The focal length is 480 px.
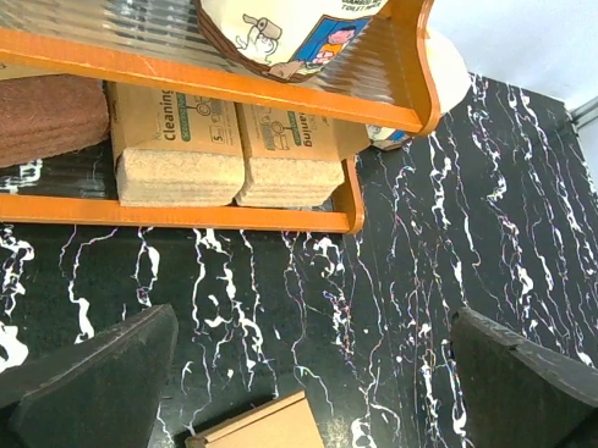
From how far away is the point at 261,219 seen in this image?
0.465 meters

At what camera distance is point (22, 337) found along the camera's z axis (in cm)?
36.0

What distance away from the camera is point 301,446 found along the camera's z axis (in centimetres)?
36.7

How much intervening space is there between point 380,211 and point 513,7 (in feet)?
1.187

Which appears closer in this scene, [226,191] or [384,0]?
[384,0]

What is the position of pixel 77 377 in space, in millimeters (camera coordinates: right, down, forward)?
(-42, 29, 90)

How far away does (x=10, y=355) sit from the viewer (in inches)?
13.84

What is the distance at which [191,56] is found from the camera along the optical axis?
0.350 metres

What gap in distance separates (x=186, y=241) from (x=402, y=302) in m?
0.250

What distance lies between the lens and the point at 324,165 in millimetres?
467

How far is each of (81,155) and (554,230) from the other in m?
0.661

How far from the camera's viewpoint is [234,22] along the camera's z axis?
325mm

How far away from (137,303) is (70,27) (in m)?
0.214

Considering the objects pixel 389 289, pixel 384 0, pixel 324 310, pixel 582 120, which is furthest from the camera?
pixel 582 120

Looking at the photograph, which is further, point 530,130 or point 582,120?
point 582,120

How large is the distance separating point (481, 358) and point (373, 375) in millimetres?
381

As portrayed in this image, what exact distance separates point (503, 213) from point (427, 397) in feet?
1.032

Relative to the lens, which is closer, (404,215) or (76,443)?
(76,443)

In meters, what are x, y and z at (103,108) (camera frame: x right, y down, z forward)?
(-0.154, -0.091, 0.387)

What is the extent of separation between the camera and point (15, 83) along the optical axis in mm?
357

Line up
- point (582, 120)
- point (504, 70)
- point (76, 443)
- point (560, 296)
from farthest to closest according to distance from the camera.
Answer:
point (582, 120) → point (504, 70) → point (560, 296) → point (76, 443)

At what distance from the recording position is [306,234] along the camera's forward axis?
0.513m

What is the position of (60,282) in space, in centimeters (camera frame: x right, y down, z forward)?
(-19.2, 4.8, 38.7)
